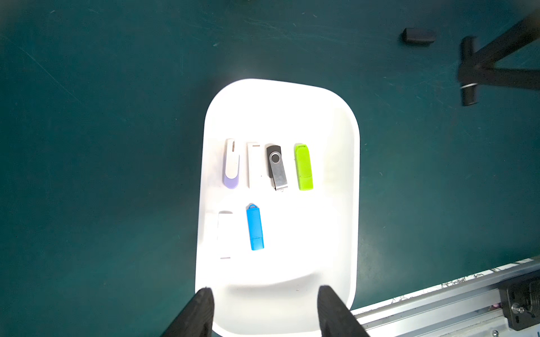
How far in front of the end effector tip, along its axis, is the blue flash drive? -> 136 mm
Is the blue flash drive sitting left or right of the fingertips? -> left
